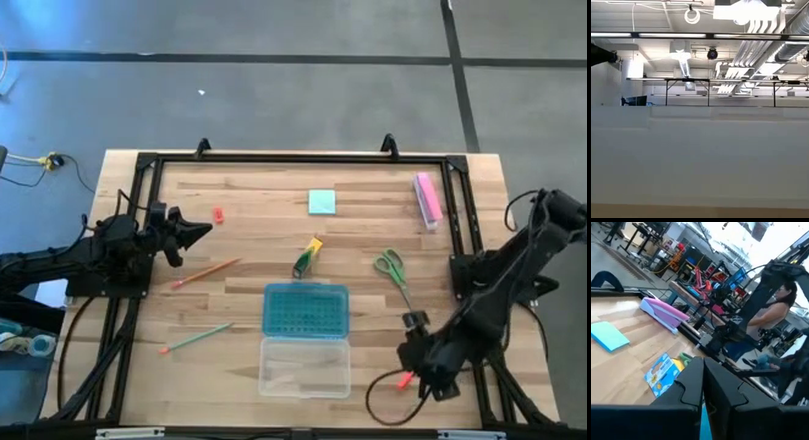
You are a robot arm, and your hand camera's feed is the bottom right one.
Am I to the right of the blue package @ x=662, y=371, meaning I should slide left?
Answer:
yes
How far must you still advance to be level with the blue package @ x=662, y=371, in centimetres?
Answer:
24.1 cm in the pointing direction.
